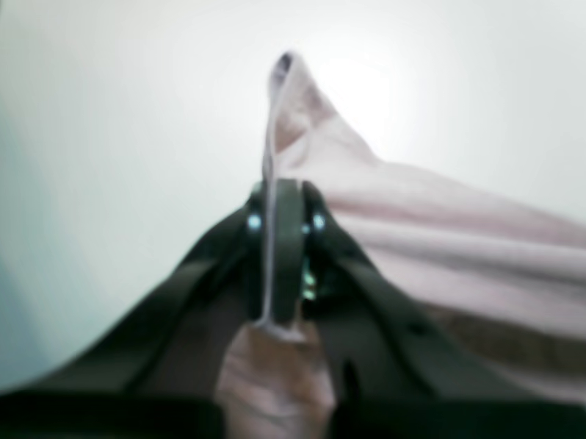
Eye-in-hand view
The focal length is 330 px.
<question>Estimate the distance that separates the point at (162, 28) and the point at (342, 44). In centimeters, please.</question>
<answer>11.7</answer>
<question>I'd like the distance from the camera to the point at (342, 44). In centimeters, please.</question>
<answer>19.8</answer>
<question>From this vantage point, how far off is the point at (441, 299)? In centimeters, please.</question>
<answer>16.6</answer>
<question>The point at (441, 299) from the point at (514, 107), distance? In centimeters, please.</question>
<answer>11.2</answer>
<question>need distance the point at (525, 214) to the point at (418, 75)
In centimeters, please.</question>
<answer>9.3</answer>
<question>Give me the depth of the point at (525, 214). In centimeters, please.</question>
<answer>16.9</answer>
